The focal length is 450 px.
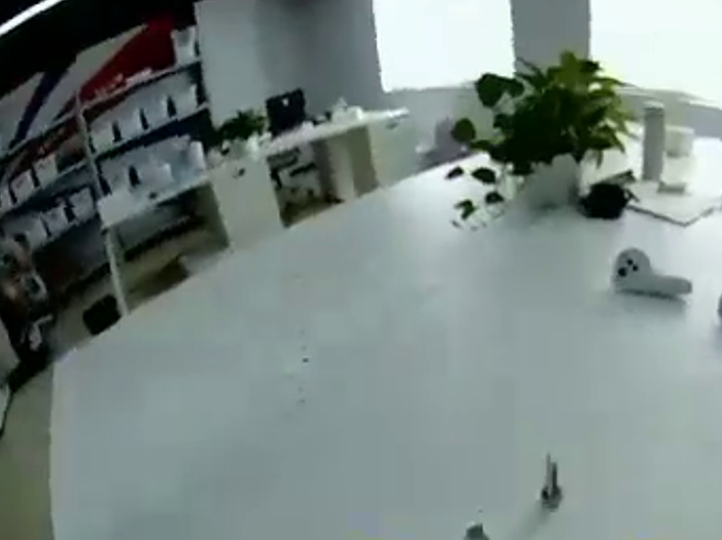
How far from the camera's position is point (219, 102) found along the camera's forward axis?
4.997 m

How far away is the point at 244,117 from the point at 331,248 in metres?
2.616

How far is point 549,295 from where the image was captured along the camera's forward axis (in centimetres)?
65.0

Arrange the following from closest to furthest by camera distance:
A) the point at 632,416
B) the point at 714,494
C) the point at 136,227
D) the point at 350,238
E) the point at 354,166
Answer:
the point at 714,494 < the point at 632,416 < the point at 350,238 < the point at 354,166 < the point at 136,227

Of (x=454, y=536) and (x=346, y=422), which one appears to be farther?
(x=346, y=422)

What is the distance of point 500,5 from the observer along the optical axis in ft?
9.070

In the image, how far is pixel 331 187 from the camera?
373.5 cm

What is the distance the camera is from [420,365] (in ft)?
1.890

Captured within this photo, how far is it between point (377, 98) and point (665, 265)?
4.161 meters

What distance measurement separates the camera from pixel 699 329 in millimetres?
487

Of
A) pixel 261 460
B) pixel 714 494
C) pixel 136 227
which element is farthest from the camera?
pixel 136 227

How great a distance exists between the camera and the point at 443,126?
3625 millimetres

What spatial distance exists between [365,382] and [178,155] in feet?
10.255

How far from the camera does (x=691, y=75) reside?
1796mm

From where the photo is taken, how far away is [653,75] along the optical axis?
6.528 ft

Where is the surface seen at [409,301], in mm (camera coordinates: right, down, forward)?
(80, 52, 730)

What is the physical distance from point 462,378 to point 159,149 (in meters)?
5.113

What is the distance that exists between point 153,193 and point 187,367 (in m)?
2.540

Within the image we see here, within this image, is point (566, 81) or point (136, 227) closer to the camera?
point (566, 81)

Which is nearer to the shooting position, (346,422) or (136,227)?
(346,422)

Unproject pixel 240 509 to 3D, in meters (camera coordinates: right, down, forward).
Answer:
(-0.152, 0.248, 0.436)

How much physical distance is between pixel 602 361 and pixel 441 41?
140.16 inches

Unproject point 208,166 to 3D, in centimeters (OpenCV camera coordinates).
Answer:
(-120.1, -80.0, 323.4)
